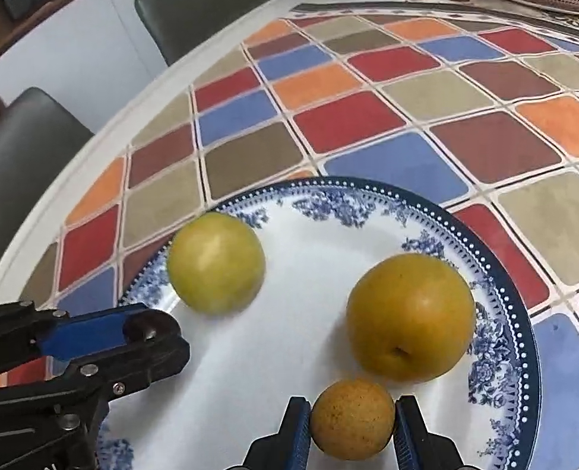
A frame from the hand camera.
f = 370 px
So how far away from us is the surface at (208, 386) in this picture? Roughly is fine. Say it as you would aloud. one hundred sixty-one millimetres
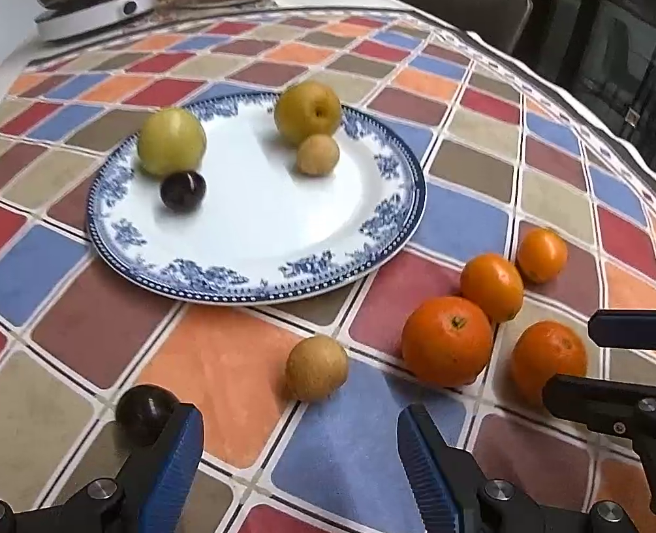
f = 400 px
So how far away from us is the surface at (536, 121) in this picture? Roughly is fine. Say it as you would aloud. three hundred eighty-seven millimetres
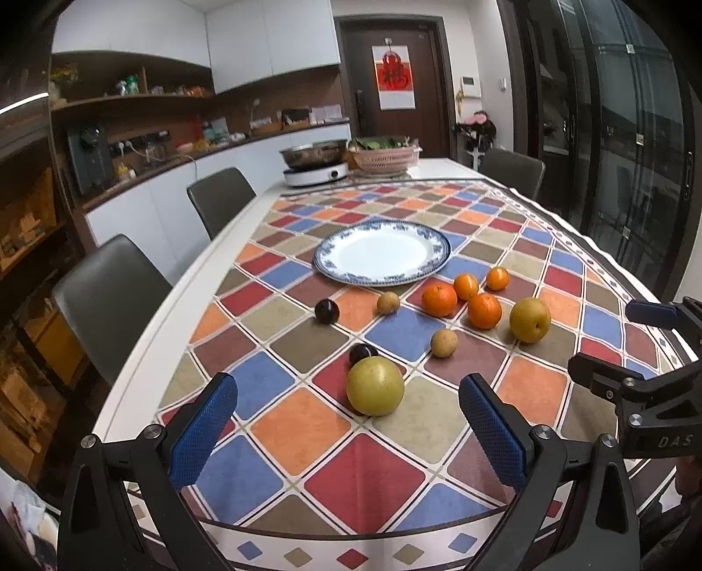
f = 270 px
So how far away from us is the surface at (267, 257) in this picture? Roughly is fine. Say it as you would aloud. four hundred eighty-six millimetres
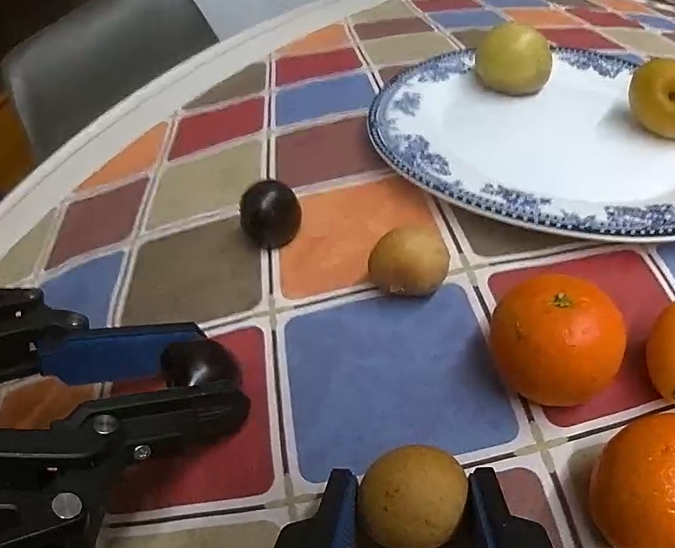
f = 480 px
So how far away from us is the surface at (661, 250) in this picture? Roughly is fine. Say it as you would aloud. one hundred sixty-six millimetres
